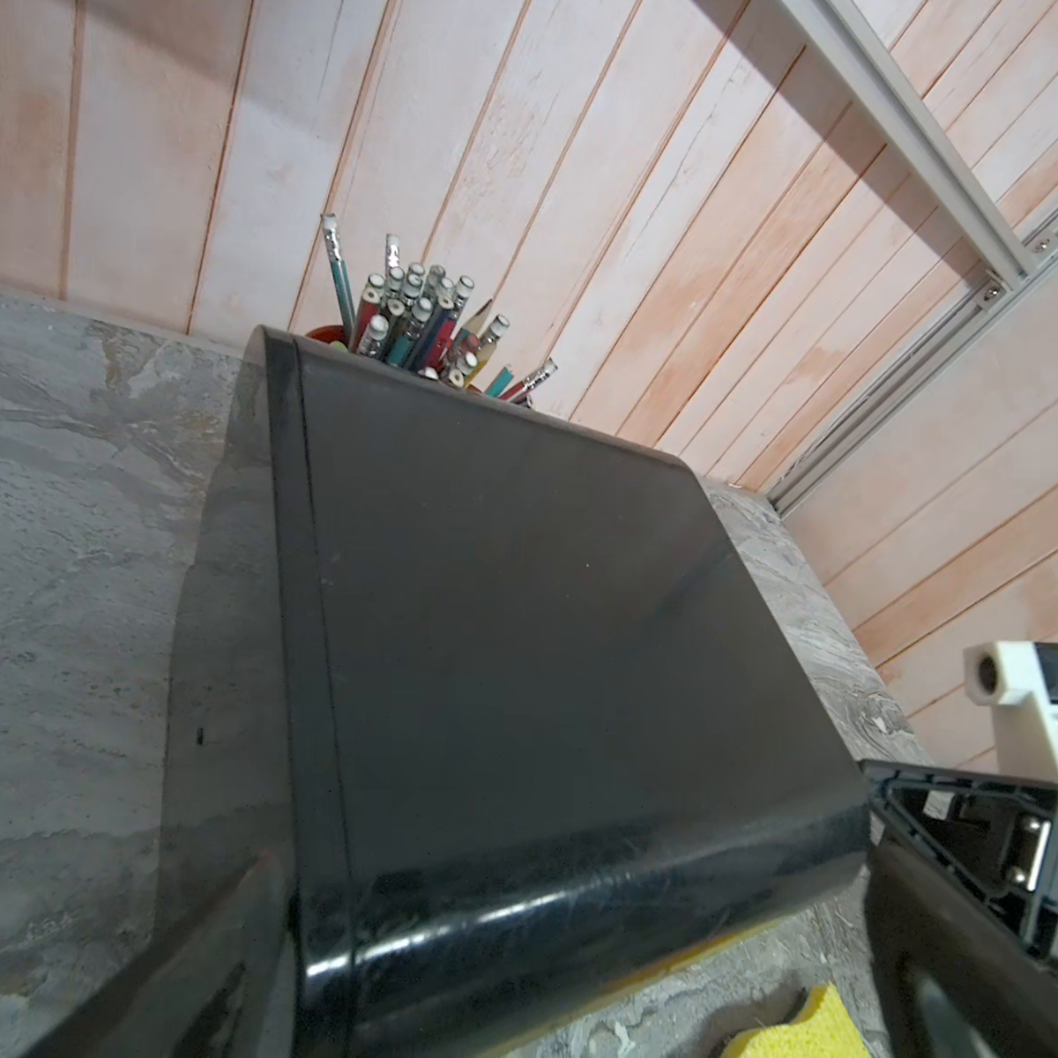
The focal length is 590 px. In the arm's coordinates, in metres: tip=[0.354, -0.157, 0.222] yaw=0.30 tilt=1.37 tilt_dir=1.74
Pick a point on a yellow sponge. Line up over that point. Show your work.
Yellow sponge: at (814, 1026)
Going straight down, the gripper lands at: (508, 924)
Gap right in the picture ≈ 0.271 m
Gap up in the picture ≈ 0.045 m, ignoring height (the point only appears below the landing spot because of the viewpoint)
Picture right, in the arm's axes = (cos(yaw), sin(yaw)) = (cos(0.30), sin(0.30)) = (0.955, 0.296)
Picture up, in the arm's axes = (-sin(yaw), cos(yaw)) = (-0.296, 0.955)
Move = gap right × picture right + gap up × picture up = 0.271 × (0.955, 0.296) + 0.045 × (-0.296, 0.955) = (0.245, 0.123) m
Goal = tip + move = (0.354, -0.157) + (0.245, 0.123) = (0.599, -0.034) m
Length of the move = √(0.245² + 0.123²) = 0.274 m
Lined up before the move (within 0.02 m)? 0.274 ≥ 0.02, so no
